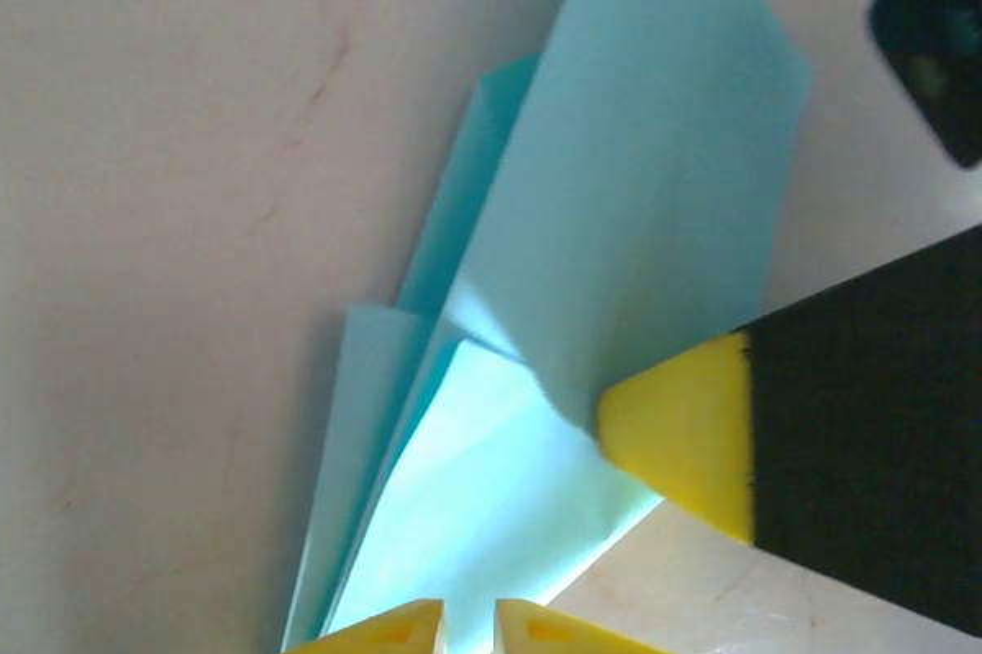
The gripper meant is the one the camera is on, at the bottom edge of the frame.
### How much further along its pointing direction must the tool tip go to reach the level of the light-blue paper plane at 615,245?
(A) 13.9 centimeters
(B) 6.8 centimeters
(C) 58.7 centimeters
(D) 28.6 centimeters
B

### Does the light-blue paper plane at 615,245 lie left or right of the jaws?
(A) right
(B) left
A

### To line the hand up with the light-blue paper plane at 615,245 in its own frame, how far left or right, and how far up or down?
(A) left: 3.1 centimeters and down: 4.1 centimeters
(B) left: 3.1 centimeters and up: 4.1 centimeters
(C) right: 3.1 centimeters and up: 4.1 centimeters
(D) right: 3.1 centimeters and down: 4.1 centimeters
C

